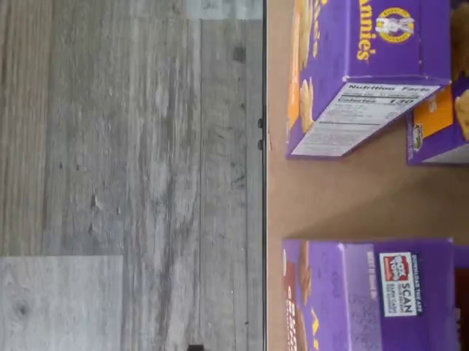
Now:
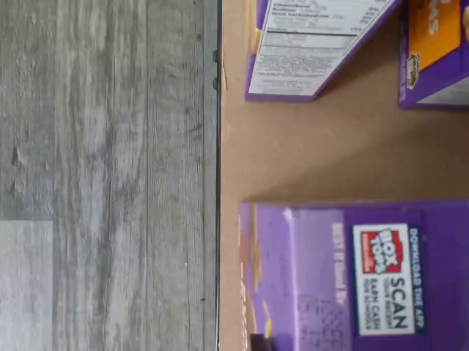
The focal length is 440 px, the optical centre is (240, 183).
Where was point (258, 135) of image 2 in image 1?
[296, 186]
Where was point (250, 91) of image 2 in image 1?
[293, 153]
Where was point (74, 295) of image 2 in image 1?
[139, 318]
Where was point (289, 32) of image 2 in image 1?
[334, 122]
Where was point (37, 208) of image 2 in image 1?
[110, 245]
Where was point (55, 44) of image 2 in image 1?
[127, 112]
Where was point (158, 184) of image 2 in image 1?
[209, 225]
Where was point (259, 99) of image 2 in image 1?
[298, 158]
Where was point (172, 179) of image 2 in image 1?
[220, 220]
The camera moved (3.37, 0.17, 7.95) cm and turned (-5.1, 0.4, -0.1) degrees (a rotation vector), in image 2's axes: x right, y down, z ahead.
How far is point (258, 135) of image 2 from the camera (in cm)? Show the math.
Match in image 1: (296, 186)
Lens distortion: small
With the camera's turn undone = (296, 186) rotated by (5.1, -0.4, 0.1) degrees = (293, 147)
Shift in x = 293 - 258 = 35 px
Pixels from centre = 293 - 240 = 53 px
Depth = (focal length * move right - pixels from centre * move ahead) / shift = (440 * 3.37 - 53 * 7.95) / 35 = (1482.8 - 421.35) / 35 = 1061.45 / 35 = 30.3 cm
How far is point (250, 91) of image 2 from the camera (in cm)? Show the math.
Match in image 1: (293, 153)
Lens distortion: small
With the camera's turn undone = (293, 153) rotated by (5.1, -0.4, 0.1) degrees = (290, 113)
Shift in x = 290 - 250 = 40 px
Pixels from centre = 290 - 240 = 50 px
Depth = (focal length * move right - pixels from centre * move ahead) / shift = (440 * 3.37 - 50 * 7.95) / 40 = (1482.8 - 397.5) / 40 = 1085.3 / 40 = 27.1 cm
